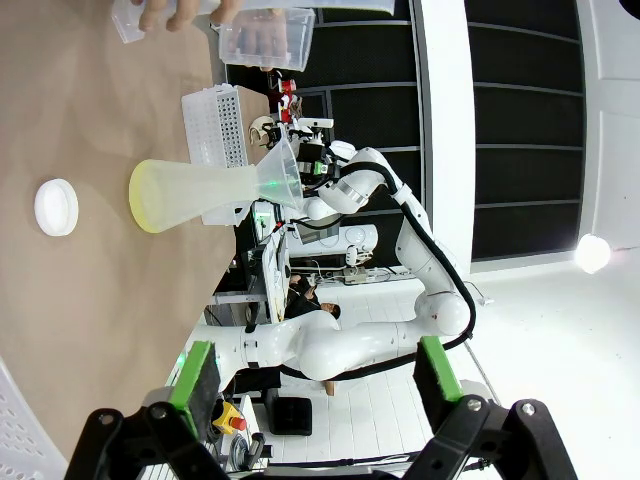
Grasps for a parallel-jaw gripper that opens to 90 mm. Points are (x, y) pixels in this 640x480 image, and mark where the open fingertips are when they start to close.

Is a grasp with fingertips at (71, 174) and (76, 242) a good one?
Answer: No

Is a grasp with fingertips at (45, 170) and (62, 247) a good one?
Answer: Yes

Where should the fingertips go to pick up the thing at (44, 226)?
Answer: [[50, 169], [61, 247]]

